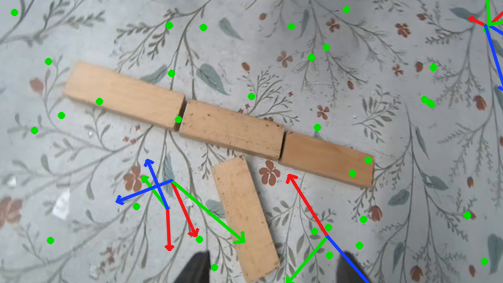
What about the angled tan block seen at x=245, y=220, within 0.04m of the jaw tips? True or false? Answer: False.
